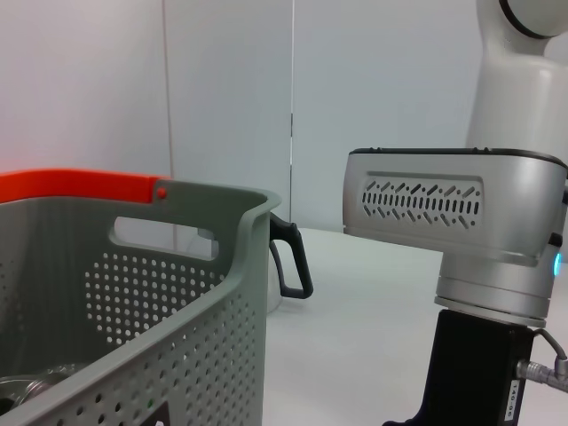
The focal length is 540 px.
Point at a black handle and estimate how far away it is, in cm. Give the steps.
Location: (297, 261)
Edge pixels: (279, 218), (298, 299)
Apparent size = sqrt((298 - 279)^2 + (299 - 218)^2) = 83 px
Physical size ≈ 10.2 cm
Depth = focal length * physical size / apparent size = 540 * 10.2 / 83 = 66.4 cm
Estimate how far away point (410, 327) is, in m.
0.600
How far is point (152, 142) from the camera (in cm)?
61.3
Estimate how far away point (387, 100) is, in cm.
89.8
